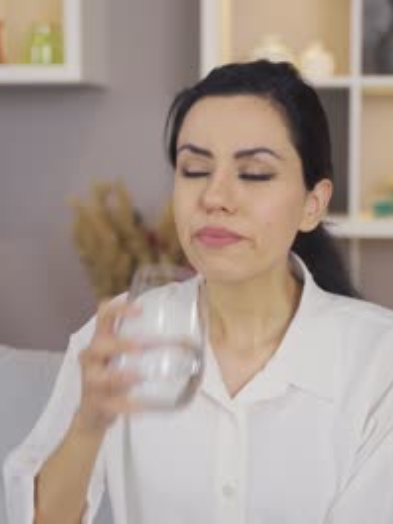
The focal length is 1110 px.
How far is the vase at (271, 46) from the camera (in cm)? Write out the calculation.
Opposite edges: (249, 54), (293, 57)
Actual size: about 11.6 cm
Size in the image = sqrt((293 - 249)^2 + (57 - 54)^2) = 44 px
Distance from the camera = focal length * actual size / size in the image = 1110 * 11.6 / 44 = 292.6 cm
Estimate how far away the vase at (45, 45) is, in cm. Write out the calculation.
Opposite edges: (45, 22), (45, 64)
Actual size: about 11.3 cm
Size in the image = 64 - 22 = 42 px
Distance from the camera = focal length * actual size / size in the image = 1110 * 11.3 / 42 = 298.6 cm
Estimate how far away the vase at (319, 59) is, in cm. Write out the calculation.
Opposite edges: (316, 39), (316, 79)
Actual size: about 10.2 cm
Size in the image = 79 - 39 = 40 px
Distance from the camera = focal length * actual size / size in the image = 1110 * 10.2 / 40 = 283.1 cm
